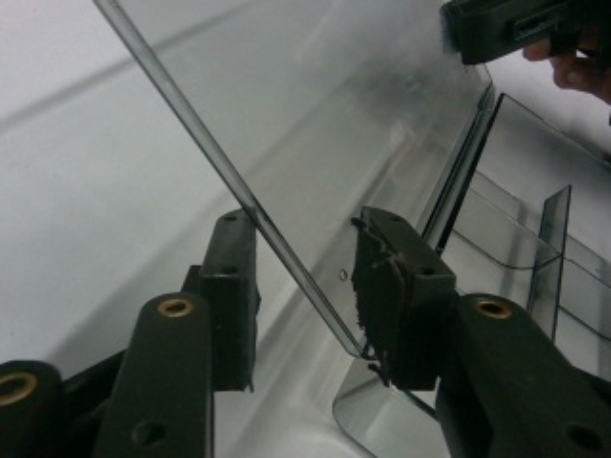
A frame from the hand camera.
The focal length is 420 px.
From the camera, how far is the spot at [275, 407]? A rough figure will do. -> 5 inches
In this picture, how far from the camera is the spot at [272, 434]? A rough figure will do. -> 5 inches
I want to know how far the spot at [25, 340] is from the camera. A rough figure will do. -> 5 inches
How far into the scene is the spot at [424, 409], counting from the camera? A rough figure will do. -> 4 inches
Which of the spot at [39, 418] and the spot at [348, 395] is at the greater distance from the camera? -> The spot at [348, 395]
